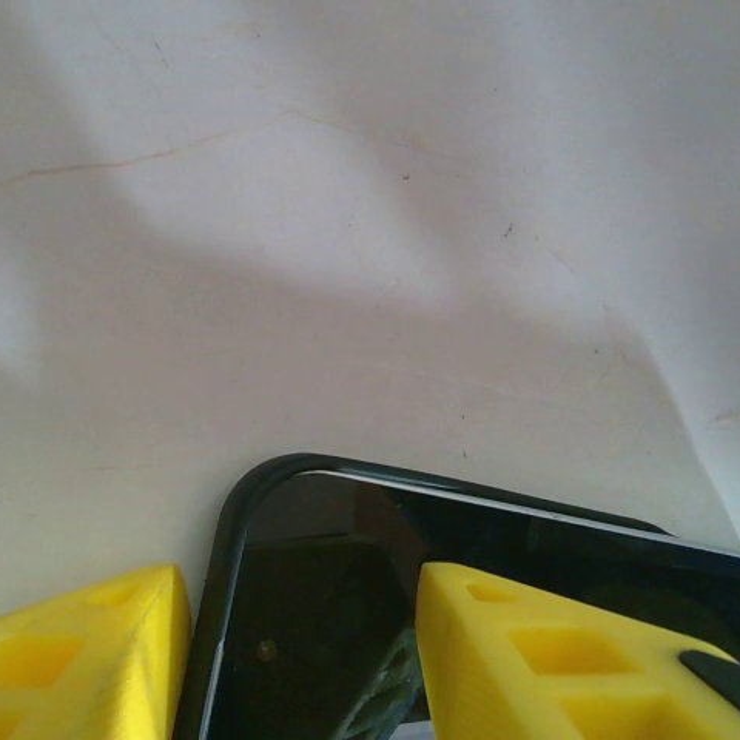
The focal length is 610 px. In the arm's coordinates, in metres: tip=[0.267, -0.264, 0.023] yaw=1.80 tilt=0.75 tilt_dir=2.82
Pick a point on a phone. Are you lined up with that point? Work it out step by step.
Phone: pixel (302, 618)
Going straight down, the gripper lands at: (275, 586)
Gap right in the image ≈ 0.005 m
Gap up in the image ≈ -0.005 m
Image right, in the arm's axes = (cos(yaw), sin(yaw)) = (cos(1.80), sin(1.80)) = (-0.227, 0.974)
Image up, in the arm's axes = (-sin(yaw), cos(yaw)) = (-0.974, -0.227)
Move = gap right × image right + gap up × image up = 0.005 × (-0.227, 0.974) + (-0.005) × (-0.974, -0.227) = (0.004, 0.006) m
Goal = tip + move = (0.267, -0.264) + (0.004, 0.006) = (0.271, -0.258) m
Distance to move = √(0.004² + 0.006²) = 0.007 m
Lined up (within 0.02 m)? 0.007 < 0.02, so yes
